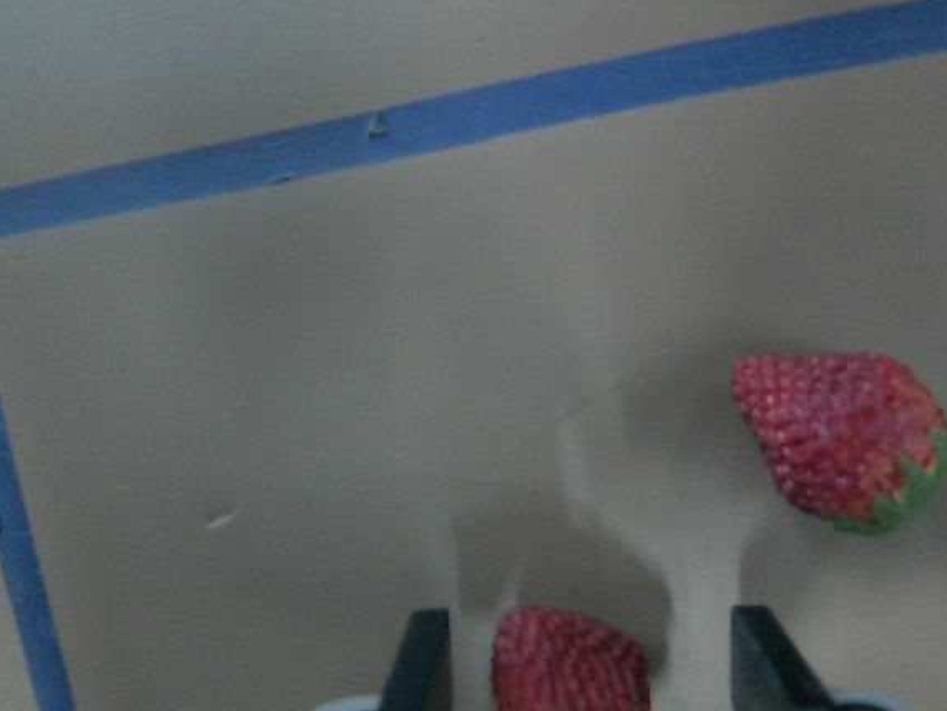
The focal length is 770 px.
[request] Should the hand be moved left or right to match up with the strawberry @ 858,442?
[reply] right
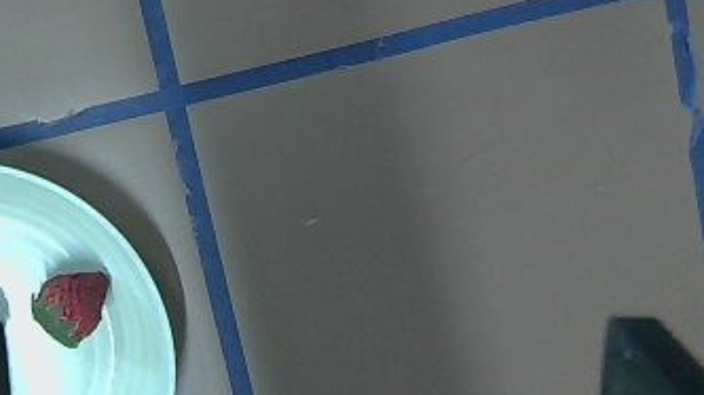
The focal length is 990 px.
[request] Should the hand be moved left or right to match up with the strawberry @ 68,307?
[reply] left
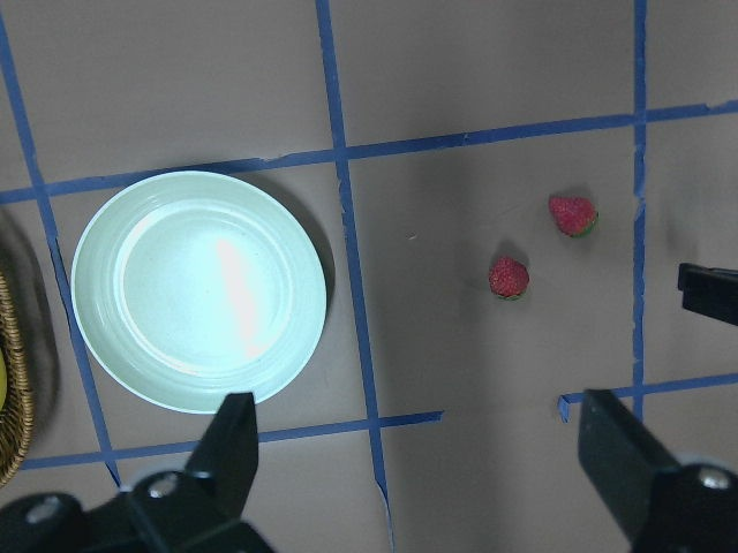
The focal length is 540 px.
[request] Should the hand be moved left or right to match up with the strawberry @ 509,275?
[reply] right
